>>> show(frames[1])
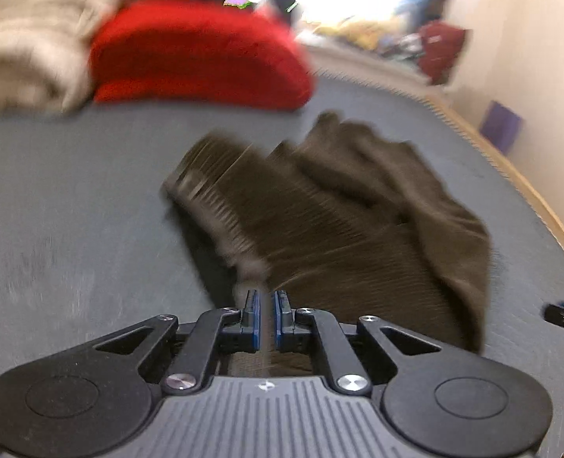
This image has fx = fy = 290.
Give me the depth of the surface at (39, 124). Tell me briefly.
Maybe 545 mm.
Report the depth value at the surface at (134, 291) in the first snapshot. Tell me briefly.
322 mm from the camera.
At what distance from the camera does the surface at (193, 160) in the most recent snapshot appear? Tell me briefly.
Roughly 427 mm from the viewpoint.
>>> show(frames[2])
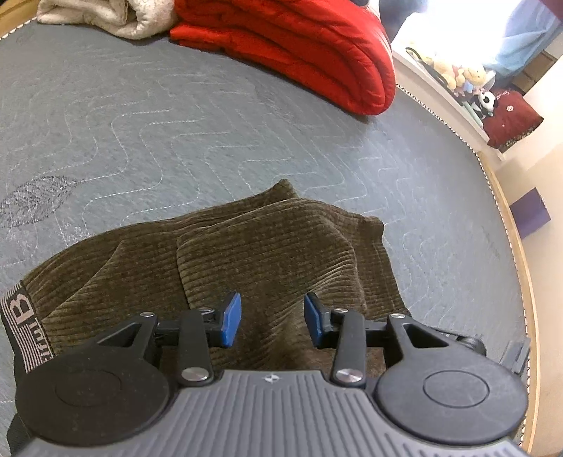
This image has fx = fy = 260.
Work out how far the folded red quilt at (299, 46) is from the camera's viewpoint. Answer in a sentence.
Its depth is about 481 mm.
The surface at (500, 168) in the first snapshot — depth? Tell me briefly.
1015 mm, roughly.
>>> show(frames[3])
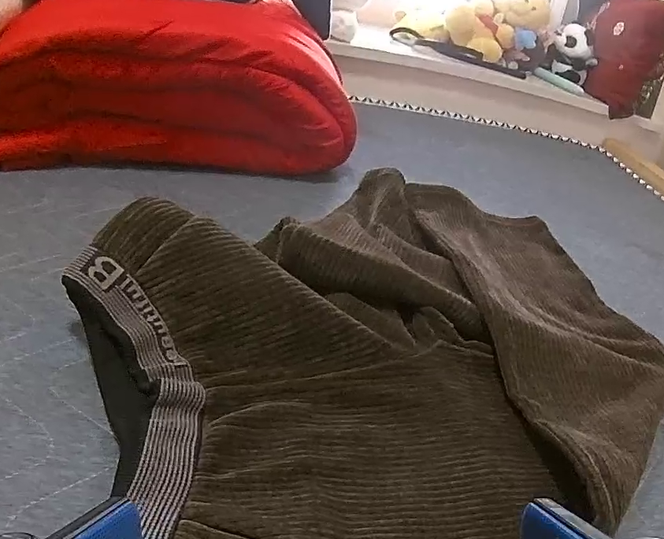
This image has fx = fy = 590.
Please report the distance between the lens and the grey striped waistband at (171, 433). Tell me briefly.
Looks like 440 mm.
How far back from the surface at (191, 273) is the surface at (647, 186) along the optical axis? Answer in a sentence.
The surface at (647, 186) is farther by 864 mm.
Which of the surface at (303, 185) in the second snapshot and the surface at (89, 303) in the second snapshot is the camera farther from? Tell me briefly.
Probably the surface at (303, 185) in the second snapshot.
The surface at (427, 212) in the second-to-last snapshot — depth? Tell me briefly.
Around 605 mm.
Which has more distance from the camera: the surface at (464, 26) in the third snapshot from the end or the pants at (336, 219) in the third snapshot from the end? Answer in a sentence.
That's the surface at (464, 26) in the third snapshot from the end.
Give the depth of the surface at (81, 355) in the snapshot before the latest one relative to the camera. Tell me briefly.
Maybe 58 mm.
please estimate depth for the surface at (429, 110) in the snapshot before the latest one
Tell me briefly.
Roughly 1061 mm from the viewpoint.
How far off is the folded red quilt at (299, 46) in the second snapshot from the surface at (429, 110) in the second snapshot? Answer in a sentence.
The distance is about 961 mm.
